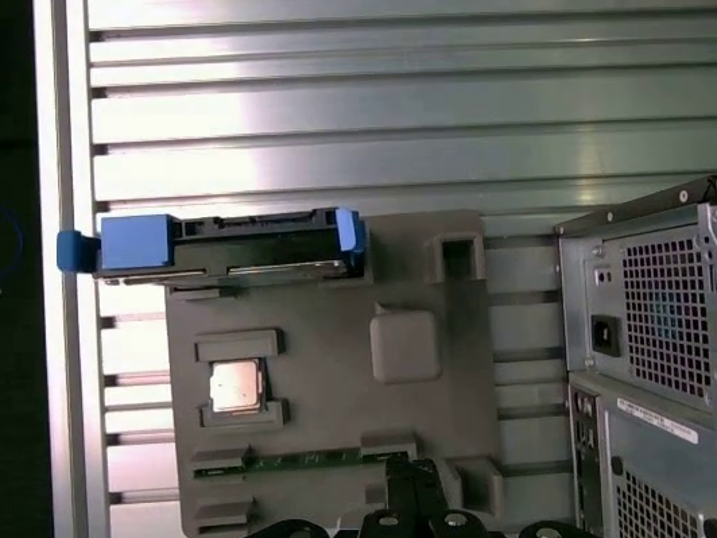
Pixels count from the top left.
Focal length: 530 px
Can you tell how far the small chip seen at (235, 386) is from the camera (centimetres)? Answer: approximately 34.9 cm
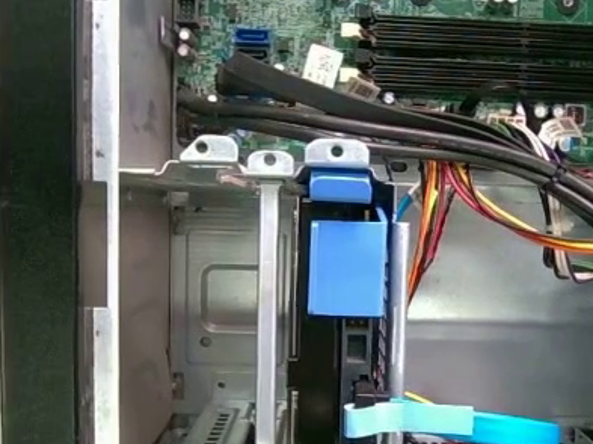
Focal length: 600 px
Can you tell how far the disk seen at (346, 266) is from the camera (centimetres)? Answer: approximately 16.3 cm
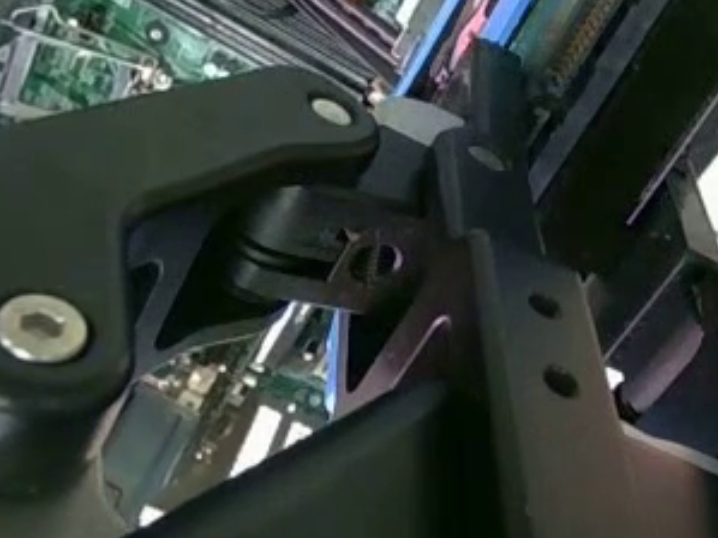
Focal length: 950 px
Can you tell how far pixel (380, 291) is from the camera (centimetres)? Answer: approximately 11.5 cm
